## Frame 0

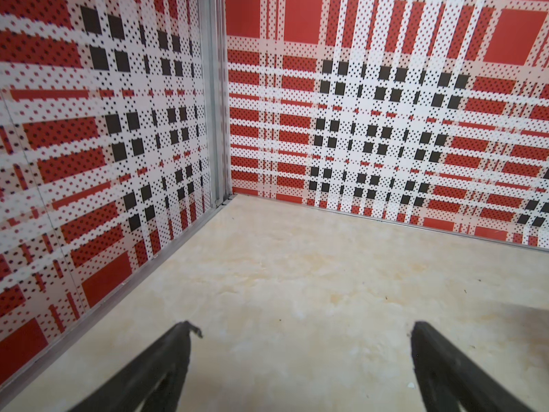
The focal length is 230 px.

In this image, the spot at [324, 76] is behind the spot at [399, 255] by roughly 2.8 inches.
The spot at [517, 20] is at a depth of 13.5 inches.
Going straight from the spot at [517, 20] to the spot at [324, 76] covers 13.0 inches.
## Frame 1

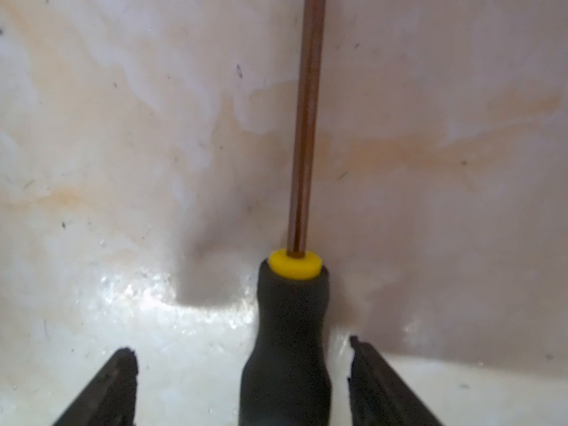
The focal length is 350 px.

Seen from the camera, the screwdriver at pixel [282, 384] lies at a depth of 3.5 inches.
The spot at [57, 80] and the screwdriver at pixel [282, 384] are 3.9 inches apart.
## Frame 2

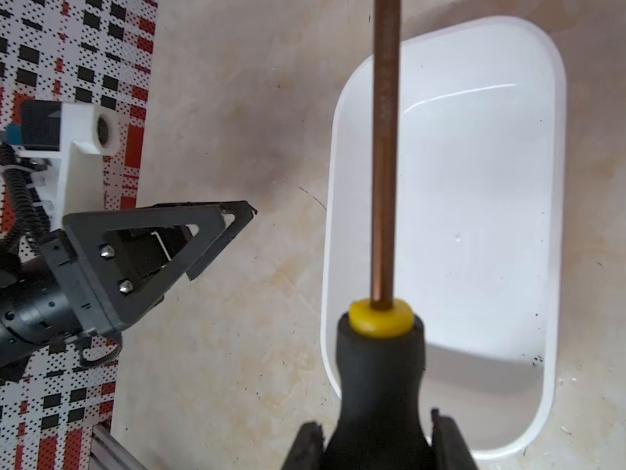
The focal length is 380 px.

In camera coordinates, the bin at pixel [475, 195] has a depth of 10.8 inches.
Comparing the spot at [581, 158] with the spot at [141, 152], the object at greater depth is the spot at [141, 152].
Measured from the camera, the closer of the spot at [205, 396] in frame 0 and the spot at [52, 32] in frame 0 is the spot at [205, 396] in frame 0.
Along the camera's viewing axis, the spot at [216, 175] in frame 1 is 3.7 inches out.
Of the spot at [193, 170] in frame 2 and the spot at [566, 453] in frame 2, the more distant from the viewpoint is the spot at [193, 170] in frame 2.
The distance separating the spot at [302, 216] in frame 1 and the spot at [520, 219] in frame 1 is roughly 2.1 inches.
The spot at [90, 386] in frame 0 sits 8.6 inches from the camera.
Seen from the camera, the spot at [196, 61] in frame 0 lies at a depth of 18.1 inches.
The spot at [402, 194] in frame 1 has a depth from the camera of 3.7 inches.
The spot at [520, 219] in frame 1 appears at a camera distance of 3.7 inches.
